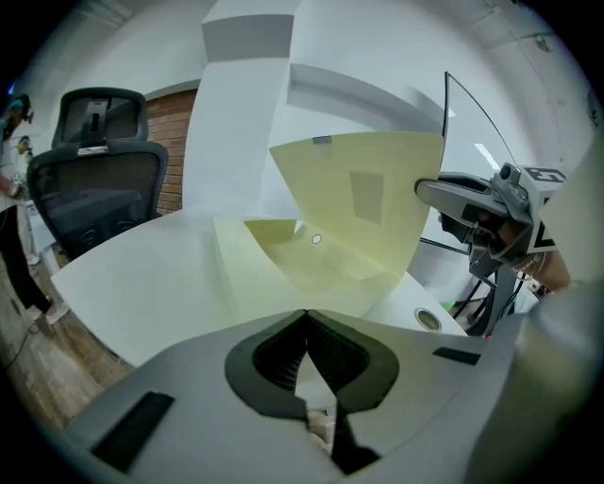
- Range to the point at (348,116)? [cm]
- 59.9 cm
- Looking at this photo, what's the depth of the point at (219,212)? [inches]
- 19.9 in
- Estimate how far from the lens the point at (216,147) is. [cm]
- 48.9 cm
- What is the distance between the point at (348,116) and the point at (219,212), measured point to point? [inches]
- 31.3 in
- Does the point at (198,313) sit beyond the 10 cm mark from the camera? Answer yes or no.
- yes
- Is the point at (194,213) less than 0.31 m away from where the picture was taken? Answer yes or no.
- no
